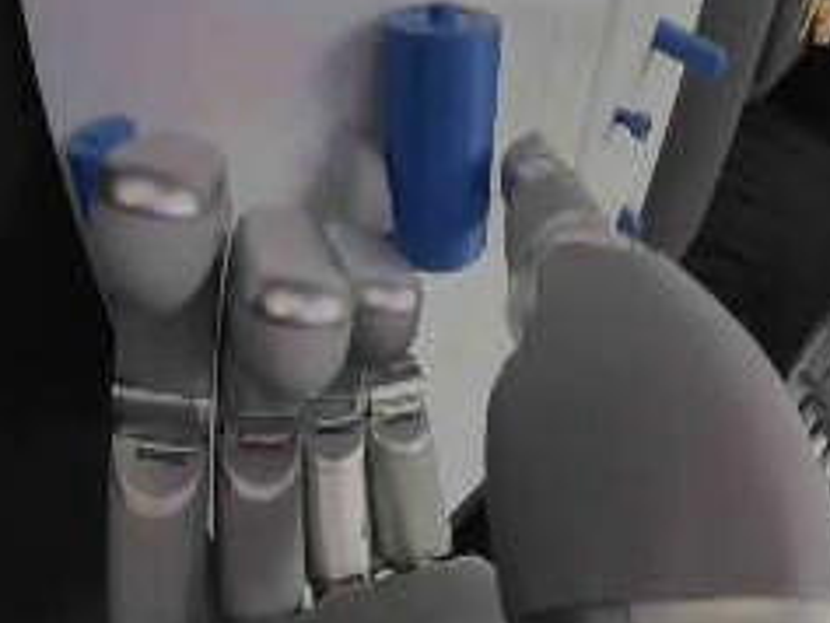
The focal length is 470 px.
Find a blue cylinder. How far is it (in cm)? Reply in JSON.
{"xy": [436, 57], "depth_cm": 11.0}
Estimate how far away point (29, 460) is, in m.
0.102
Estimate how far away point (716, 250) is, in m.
1.609
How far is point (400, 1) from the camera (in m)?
0.127
